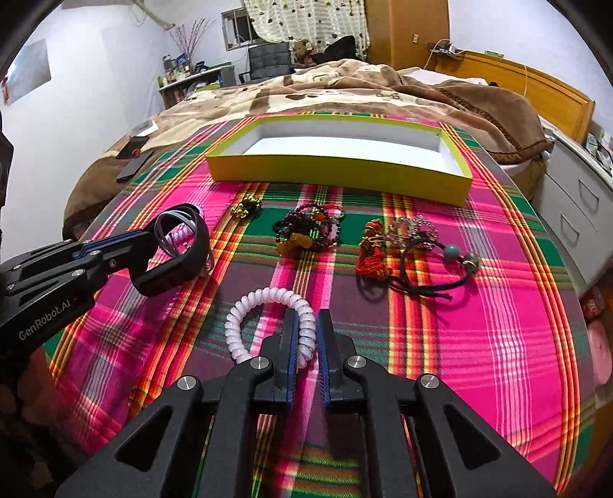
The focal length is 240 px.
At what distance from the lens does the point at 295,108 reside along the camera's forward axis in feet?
2.140

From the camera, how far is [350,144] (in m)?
0.288

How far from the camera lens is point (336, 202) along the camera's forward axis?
0.677ft

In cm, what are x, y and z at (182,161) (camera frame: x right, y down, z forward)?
(-19.9, -15.4, 32.4)

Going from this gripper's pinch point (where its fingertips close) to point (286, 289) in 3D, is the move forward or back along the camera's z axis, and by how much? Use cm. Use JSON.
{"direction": "forward", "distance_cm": 2.1}

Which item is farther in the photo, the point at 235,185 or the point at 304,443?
the point at 235,185

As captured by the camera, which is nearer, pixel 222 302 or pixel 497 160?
pixel 222 302

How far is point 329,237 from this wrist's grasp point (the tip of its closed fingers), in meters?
0.072

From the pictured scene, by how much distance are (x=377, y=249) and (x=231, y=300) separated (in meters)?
0.103

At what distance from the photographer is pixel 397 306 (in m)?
0.134

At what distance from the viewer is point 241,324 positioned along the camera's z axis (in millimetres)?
135

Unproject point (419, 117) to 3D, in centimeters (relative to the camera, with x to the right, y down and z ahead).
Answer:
(32.7, -39.8, 53.1)

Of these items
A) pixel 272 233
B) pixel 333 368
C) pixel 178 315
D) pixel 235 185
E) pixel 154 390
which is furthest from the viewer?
pixel 235 185

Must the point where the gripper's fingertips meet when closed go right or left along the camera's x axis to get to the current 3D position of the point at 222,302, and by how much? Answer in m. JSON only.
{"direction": "left", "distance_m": 0.056}

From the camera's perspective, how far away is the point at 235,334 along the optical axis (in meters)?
0.126

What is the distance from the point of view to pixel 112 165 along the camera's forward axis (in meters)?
0.523

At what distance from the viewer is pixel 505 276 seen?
0.442 ft

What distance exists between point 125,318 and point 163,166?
0.940ft

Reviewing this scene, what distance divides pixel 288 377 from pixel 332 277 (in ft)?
0.296

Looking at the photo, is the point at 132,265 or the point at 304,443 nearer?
the point at 304,443

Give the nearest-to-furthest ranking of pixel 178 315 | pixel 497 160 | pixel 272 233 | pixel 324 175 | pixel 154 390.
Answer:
pixel 154 390
pixel 178 315
pixel 272 233
pixel 324 175
pixel 497 160

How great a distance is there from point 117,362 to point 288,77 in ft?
4.697

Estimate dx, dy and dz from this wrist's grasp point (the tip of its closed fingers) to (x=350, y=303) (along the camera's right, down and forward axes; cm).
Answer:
(2.6, -0.8, 0.9)

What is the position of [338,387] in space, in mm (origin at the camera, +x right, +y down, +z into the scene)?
(10, 41, 65)

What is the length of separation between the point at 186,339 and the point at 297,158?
0.583 feet

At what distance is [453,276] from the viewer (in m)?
0.143

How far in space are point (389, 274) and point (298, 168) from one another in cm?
13.4
